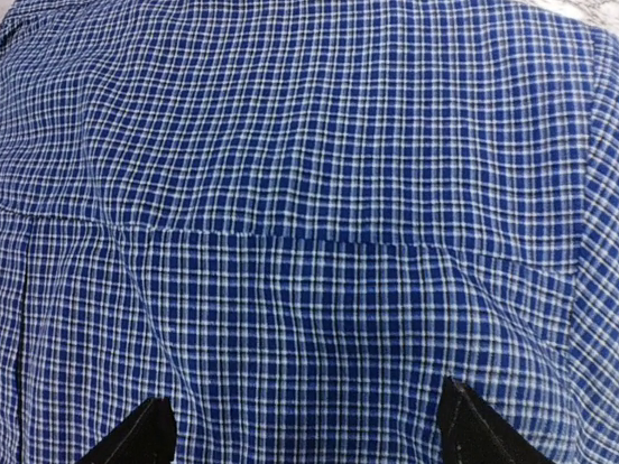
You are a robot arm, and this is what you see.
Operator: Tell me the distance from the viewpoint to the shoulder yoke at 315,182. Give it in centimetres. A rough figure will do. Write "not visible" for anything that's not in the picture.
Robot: 14
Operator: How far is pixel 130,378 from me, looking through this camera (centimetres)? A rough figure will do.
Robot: 13
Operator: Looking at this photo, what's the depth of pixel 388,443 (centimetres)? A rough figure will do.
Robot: 12
